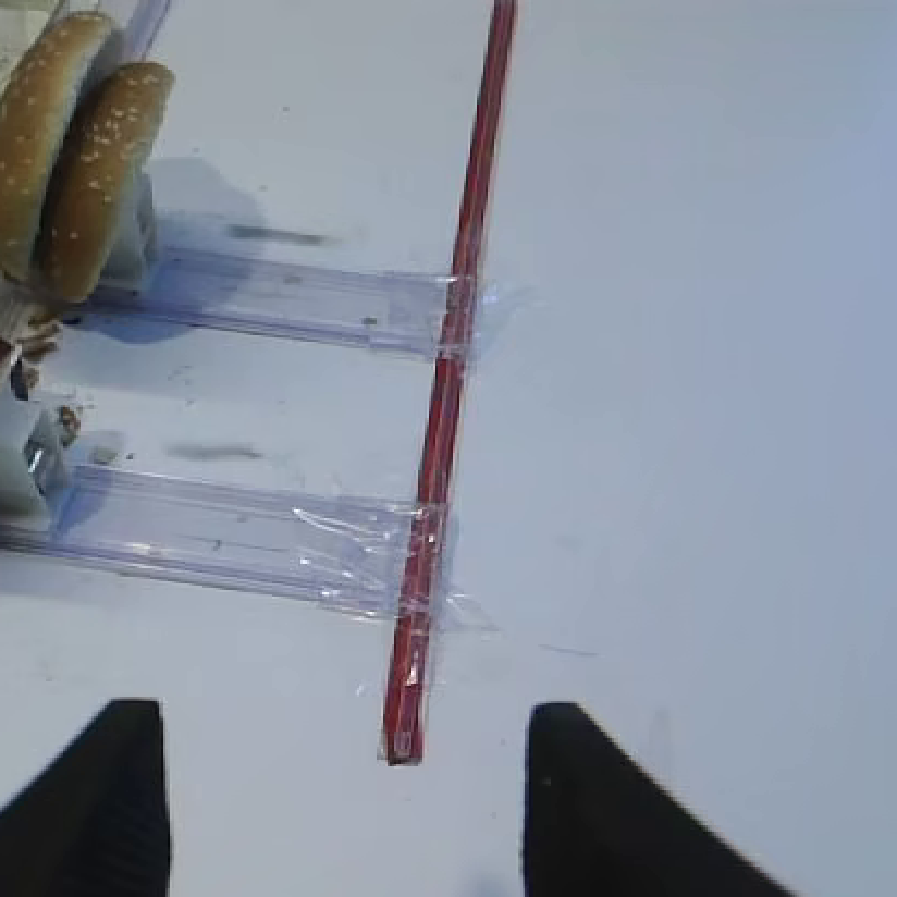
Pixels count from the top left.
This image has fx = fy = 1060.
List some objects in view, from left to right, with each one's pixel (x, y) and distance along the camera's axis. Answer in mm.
1. sesame burger bun: [92, 192], 327 mm
2. clear plastic rail: [384, 312], 401 mm
3. red strip: [403, 732], 303 mm

